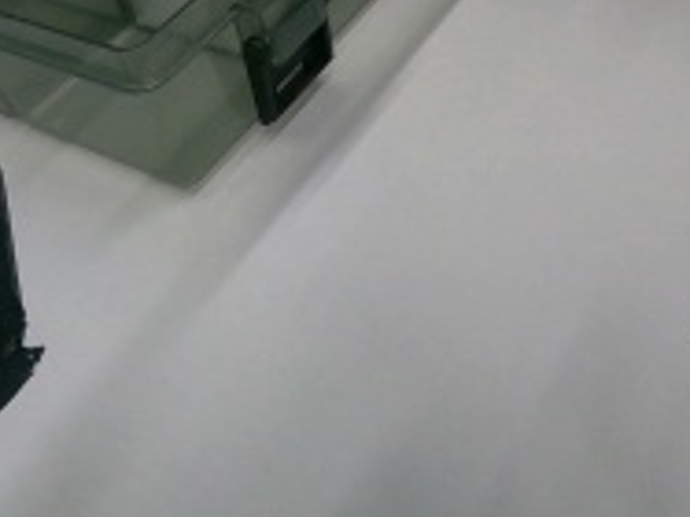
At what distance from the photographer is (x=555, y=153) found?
17.9cm

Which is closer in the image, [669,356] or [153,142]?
[669,356]

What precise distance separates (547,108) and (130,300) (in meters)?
0.10

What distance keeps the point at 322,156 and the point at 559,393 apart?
0.260ft

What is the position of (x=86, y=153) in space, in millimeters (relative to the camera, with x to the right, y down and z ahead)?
(-67, -27, 203)

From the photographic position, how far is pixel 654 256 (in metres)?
0.16

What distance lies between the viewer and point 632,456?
13.4 centimetres

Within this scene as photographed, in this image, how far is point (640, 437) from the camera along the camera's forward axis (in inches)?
5.34

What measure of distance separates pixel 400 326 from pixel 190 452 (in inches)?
1.81

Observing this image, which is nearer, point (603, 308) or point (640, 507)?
point (640, 507)

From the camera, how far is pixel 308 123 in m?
0.20

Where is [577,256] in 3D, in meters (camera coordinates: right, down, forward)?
(0.046, -0.001, 0.161)

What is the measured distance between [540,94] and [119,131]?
100 millimetres

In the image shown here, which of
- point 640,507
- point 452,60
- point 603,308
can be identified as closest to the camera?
point 640,507

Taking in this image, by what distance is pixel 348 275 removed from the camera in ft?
0.55

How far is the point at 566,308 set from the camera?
154 mm

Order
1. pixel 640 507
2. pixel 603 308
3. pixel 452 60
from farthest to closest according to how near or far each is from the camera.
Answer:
1. pixel 452 60
2. pixel 603 308
3. pixel 640 507

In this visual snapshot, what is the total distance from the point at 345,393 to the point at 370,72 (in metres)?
0.09

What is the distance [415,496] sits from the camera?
13.5 centimetres

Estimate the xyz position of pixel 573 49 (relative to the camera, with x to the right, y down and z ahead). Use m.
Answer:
(0.057, -0.052, 0.200)

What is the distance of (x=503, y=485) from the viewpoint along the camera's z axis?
0.439 feet

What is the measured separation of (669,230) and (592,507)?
0.199 ft

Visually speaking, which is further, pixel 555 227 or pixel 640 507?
pixel 555 227
